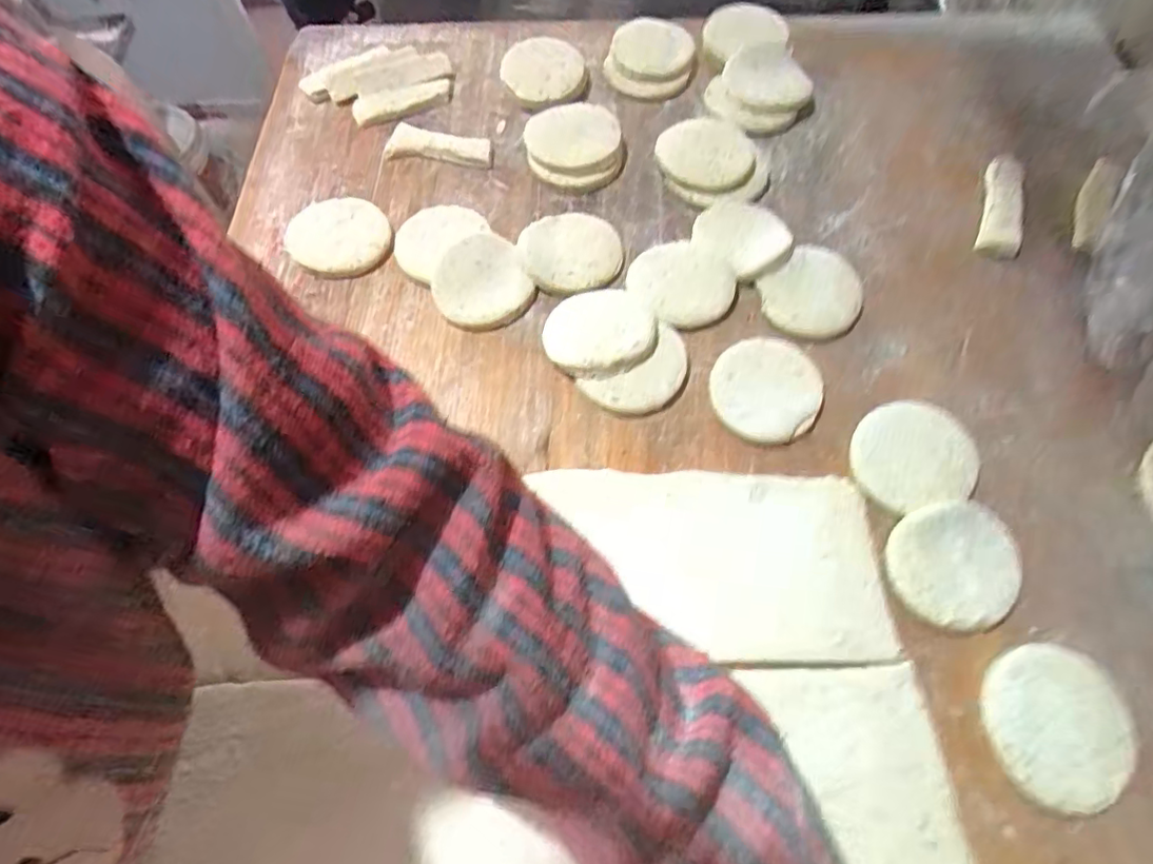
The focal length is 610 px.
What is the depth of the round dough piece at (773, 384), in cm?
41.6
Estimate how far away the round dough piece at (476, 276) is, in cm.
46.0
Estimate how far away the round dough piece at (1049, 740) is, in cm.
33.0
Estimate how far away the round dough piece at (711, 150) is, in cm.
49.9
